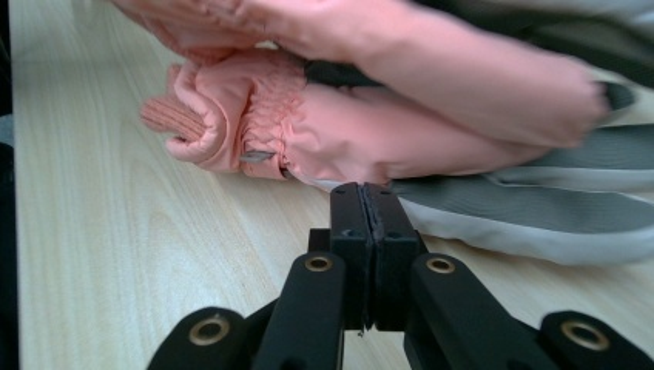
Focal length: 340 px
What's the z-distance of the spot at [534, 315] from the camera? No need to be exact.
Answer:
11 centimetres
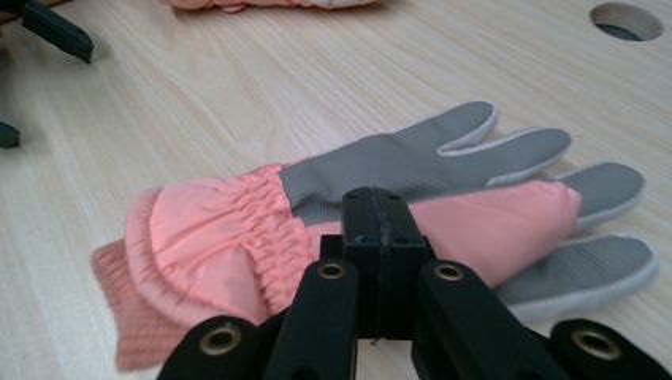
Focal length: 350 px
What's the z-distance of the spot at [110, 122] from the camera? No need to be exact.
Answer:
22 centimetres
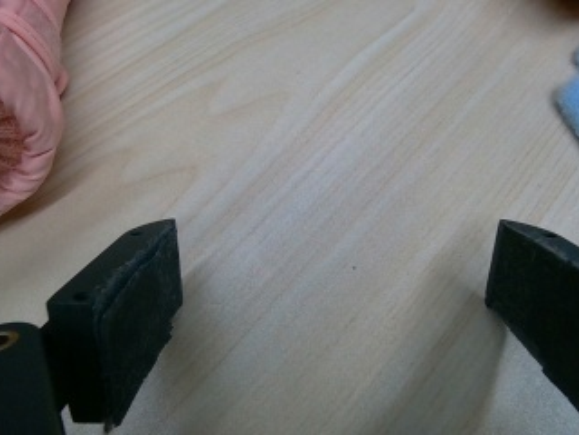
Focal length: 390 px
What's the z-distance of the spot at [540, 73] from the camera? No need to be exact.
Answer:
14 centimetres
